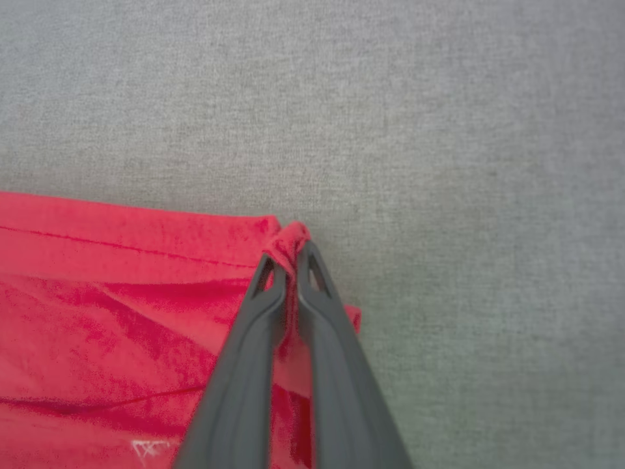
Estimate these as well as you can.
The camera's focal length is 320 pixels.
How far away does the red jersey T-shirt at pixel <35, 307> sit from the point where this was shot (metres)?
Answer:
That's 0.162 meters.
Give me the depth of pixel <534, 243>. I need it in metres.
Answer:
The depth is 0.140 meters.
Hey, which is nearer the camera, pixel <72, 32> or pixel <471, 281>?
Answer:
The nearer one is pixel <471, 281>.
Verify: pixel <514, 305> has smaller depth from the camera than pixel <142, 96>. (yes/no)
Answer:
Yes.
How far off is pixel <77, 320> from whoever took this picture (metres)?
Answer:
It's roughly 0.157 meters from the lens.
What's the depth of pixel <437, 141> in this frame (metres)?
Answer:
Maybe 0.152 meters.
